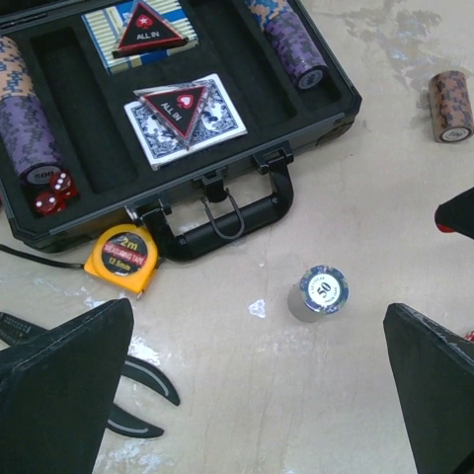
### tcp to the yellow tape measure at <121, 257> along the approach axis, how far
In metres, please.
0.158 m ahead.

### Does the yellow tape measure at <121, 257> lie on the left-hand or right-hand side of the gripper?
Should be left.

